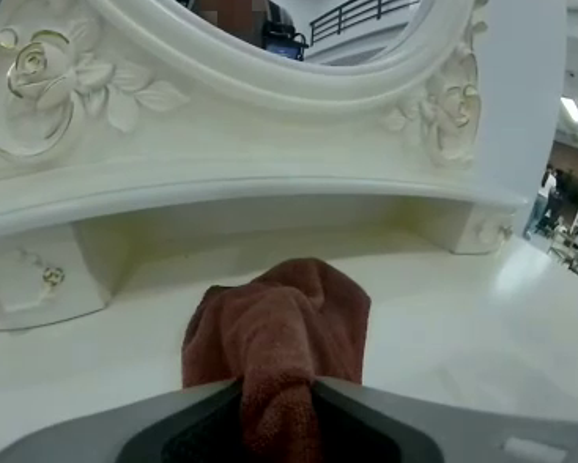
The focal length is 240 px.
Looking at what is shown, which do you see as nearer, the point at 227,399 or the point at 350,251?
the point at 227,399

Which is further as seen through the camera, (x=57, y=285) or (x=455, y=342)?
(x=455, y=342)

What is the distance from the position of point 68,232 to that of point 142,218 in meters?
0.098

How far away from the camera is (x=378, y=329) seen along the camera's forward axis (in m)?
0.161

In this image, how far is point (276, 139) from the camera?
0.252 metres

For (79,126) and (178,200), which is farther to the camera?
(79,126)

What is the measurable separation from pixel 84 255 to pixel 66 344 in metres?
0.062

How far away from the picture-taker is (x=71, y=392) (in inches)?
3.34

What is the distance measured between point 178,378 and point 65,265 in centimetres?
10.4

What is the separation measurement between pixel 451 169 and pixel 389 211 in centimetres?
15.5

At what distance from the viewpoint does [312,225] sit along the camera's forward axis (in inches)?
11.68

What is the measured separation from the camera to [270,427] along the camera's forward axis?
76 mm

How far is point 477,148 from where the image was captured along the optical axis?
373 millimetres

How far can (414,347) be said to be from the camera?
14.8 centimetres

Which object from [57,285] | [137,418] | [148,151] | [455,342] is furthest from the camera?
[148,151]

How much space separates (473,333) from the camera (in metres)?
0.162

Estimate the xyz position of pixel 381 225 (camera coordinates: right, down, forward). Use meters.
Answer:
(0.133, -0.010, 0.331)

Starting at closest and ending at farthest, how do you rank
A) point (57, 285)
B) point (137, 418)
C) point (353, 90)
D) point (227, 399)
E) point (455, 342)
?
point (137, 418) < point (227, 399) < point (57, 285) < point (455, 342) < point (353, 90)

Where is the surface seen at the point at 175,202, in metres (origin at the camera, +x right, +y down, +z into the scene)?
(-0.064, -0.018, 0.126)

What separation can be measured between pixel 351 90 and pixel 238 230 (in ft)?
0.657

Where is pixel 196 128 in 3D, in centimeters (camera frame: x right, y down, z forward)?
(-8.9, -10.3, 21.8)

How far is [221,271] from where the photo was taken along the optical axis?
203 mm

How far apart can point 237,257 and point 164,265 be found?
0.068 m
